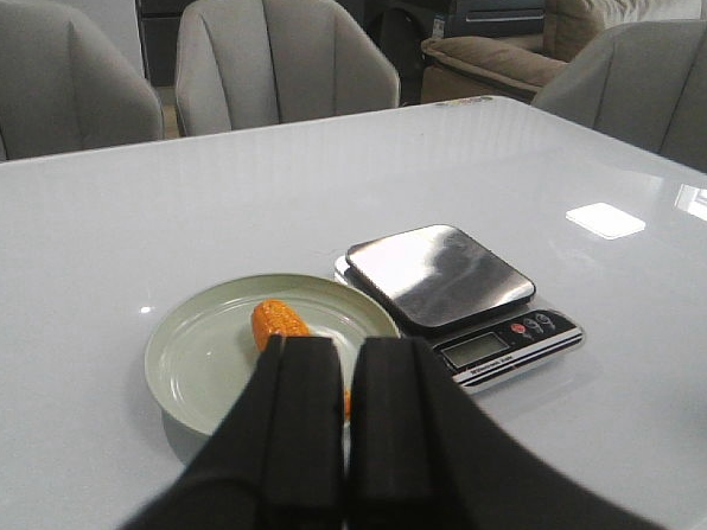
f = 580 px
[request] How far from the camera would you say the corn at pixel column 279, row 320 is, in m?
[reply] 0.459m.
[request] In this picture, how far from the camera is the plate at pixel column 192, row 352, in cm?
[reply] 46.9cm.
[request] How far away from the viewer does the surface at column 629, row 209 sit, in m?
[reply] 0.758m.
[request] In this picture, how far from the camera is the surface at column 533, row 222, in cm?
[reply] 71.7cm.
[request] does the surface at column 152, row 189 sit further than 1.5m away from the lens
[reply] No.
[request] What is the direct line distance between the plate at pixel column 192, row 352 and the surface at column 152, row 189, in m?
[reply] 0.347m.
